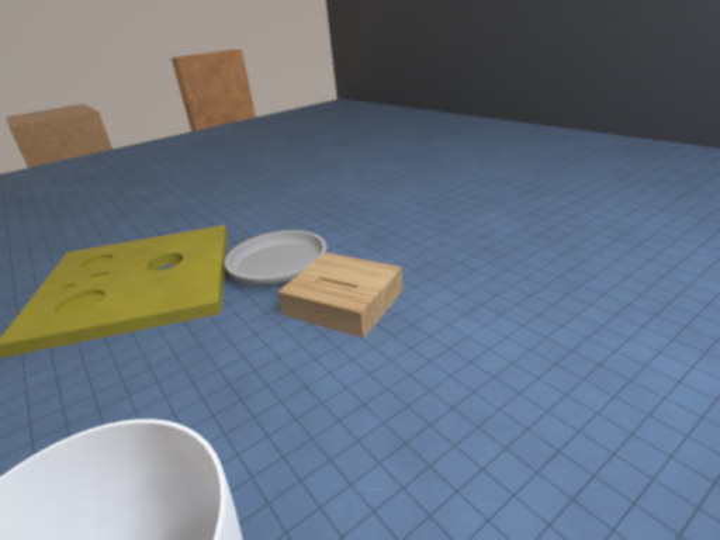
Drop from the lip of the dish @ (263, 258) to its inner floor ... 0.011 m
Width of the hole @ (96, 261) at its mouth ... 0.030 m
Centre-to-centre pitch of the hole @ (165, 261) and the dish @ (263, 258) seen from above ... 0.112 m
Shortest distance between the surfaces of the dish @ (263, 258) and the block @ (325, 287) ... 0.008 m
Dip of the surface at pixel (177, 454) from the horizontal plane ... 87°
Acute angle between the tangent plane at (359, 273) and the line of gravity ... 90°
